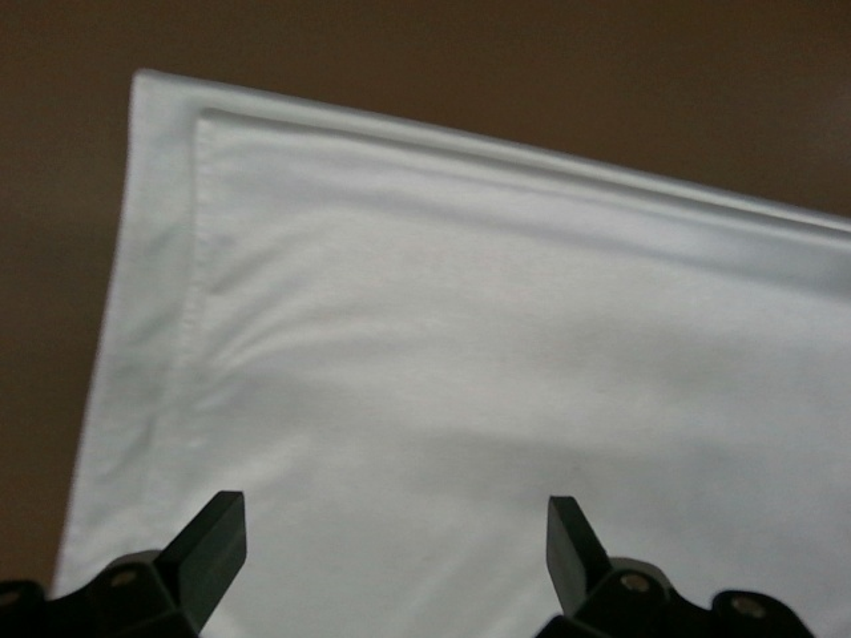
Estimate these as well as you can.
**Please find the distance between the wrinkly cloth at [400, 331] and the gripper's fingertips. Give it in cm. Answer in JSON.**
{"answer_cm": 14.2}

